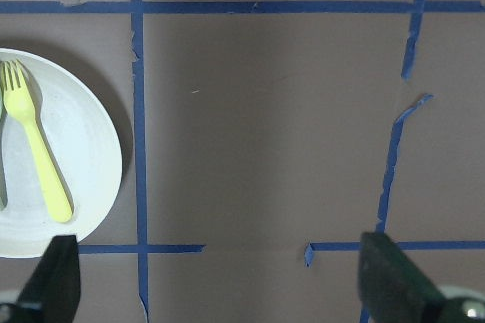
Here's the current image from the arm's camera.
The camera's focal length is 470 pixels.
### Along the gripper's pointing direction, how far is the fingertip plane from the fork at pixel <17, 98> in cm? Round it.
24 cm

### left/right + up/down from the gripper's centerline to the fork at pixel <17, 98>
(in cm) Round it.
left by 16 cm, up by 2 cm

